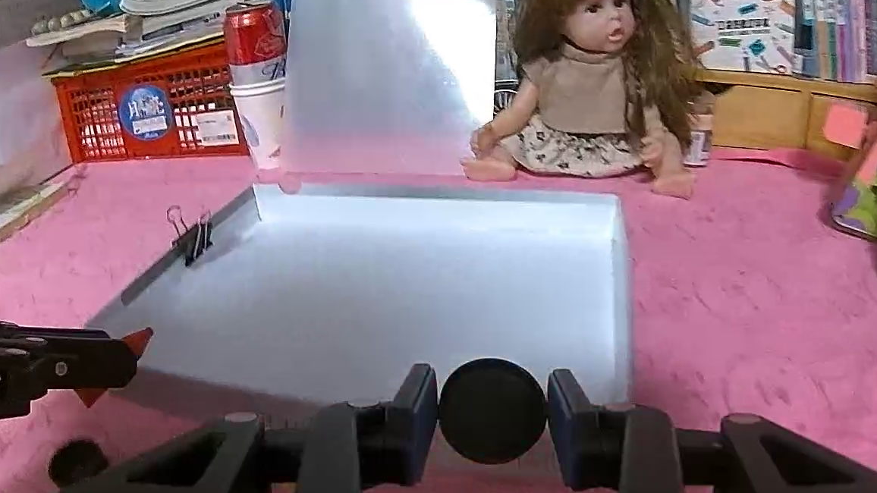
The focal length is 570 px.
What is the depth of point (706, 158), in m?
0.540
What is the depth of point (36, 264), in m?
0.411
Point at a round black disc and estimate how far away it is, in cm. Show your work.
Position in the image: (492, 410)
Opposite edges: (492, 358), (492, 464)
Span in the image = 464 - 358 = 106 px
Actual span ≈ 2.9 cm
Distance from the camera = focal length × actual span / span in the image = 570 × 2.9 / 106 = 15.6 cm
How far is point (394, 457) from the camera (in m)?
0.092
